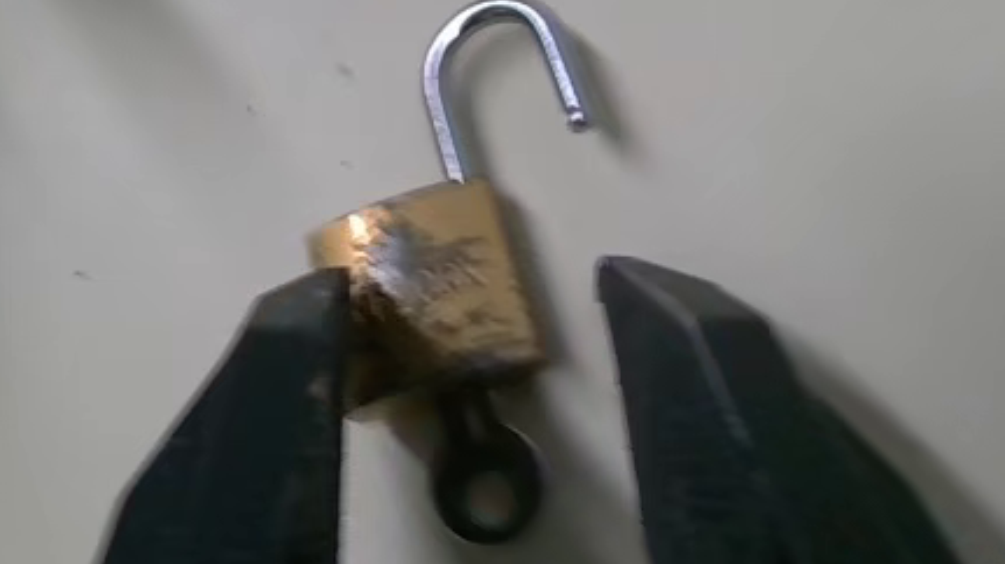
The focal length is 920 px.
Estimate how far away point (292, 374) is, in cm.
7.6
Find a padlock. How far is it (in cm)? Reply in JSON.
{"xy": [451, 332], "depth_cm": 10.6}
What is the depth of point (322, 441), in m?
0.072
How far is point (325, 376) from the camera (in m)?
0.077
